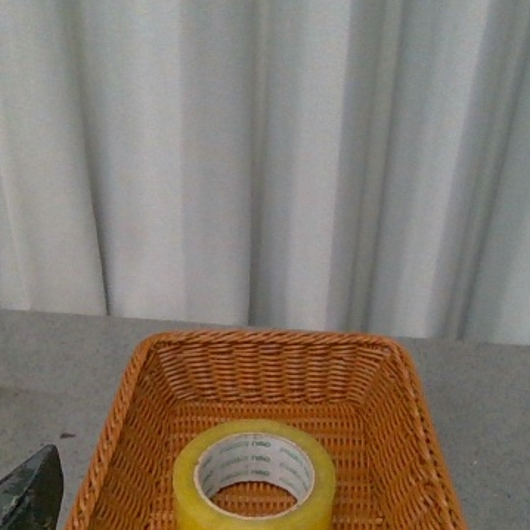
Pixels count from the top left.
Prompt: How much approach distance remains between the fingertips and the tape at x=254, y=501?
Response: Approximately 25.1 centimetres.

